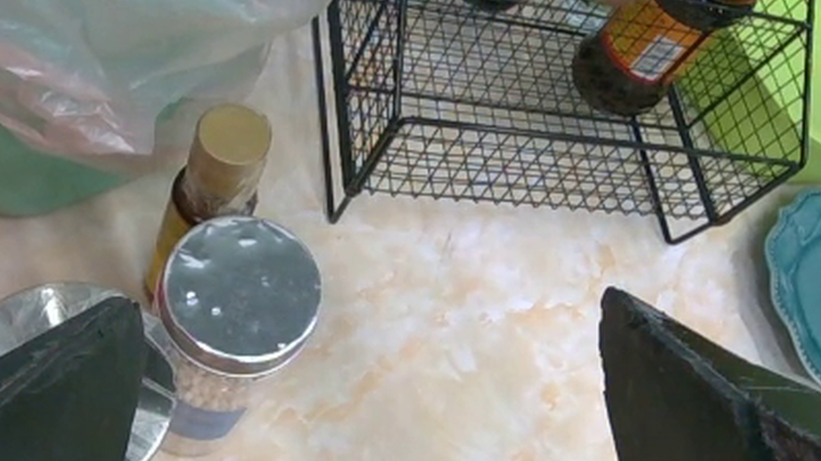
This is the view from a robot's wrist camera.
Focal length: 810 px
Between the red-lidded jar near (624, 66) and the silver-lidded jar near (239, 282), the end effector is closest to the silver-lidded jar.
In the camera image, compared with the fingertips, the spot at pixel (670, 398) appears lower.
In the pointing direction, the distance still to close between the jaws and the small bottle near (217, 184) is 128 millimeters.
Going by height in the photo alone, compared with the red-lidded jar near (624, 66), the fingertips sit lower.
